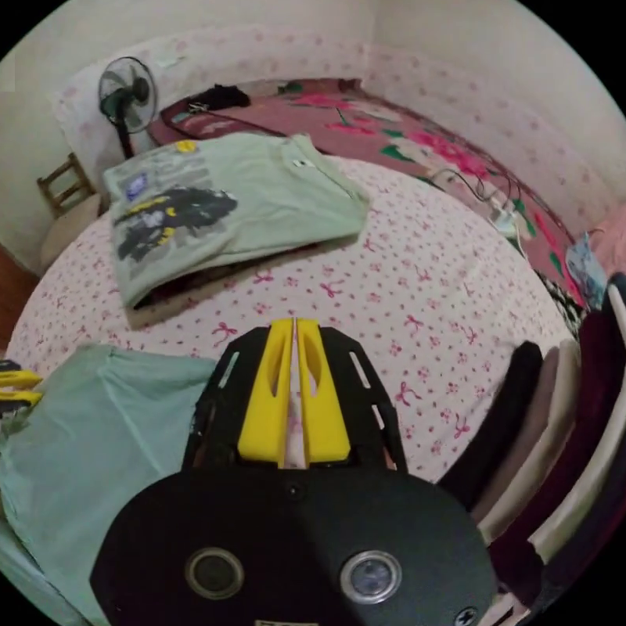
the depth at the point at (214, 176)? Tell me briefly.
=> 25.6 cm from the camera.
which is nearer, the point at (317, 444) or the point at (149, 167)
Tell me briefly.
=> The nearer one is the point at (317, 444).
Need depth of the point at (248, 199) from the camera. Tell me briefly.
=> 28.1 cm.
